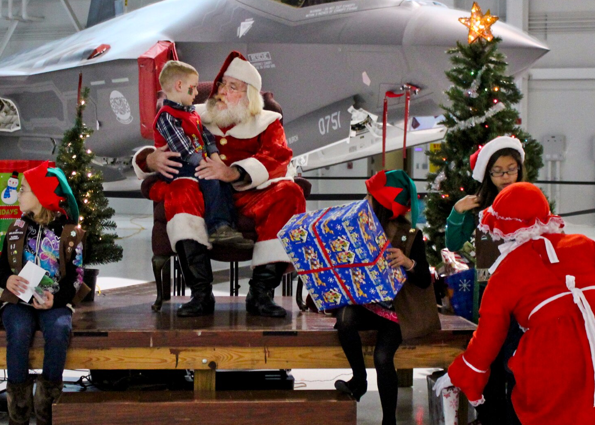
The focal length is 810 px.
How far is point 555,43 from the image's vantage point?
16.0 m

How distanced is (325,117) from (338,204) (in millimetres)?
10045

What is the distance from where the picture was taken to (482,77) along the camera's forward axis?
4579 mm

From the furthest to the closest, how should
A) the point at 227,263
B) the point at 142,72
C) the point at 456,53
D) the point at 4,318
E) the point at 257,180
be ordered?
the point at 227,263 → the point at 142,72 → the point at 456,53 → the point at 257,180 → the point at 4,318

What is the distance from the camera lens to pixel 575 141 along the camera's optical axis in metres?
16.0

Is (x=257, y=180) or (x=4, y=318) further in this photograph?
(x=257, y=180)

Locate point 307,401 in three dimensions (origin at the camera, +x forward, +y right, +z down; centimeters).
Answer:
(316, 4, 74)

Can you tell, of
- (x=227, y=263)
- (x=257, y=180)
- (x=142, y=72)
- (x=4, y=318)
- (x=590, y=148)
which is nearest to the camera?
(x=4, y=318)

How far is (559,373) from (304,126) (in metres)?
4.77

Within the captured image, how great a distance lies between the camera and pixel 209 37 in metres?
7.54

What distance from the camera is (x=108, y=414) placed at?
3.06 meters

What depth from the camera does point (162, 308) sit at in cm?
398

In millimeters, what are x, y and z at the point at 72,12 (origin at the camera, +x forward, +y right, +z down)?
(17816, -5012, -4481)

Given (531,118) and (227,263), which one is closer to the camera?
(227,263)

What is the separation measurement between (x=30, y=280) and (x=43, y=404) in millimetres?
502

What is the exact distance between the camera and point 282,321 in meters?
3.60

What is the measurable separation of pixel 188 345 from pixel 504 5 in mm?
14290

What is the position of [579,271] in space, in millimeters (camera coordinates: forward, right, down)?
(2952, 1011, 214)

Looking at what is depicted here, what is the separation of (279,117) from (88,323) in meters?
1.46

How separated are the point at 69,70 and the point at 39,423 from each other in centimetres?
608

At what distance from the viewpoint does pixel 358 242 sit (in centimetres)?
324

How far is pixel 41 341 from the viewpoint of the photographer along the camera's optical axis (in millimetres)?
3270

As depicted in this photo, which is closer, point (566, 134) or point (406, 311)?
point (406, 311)
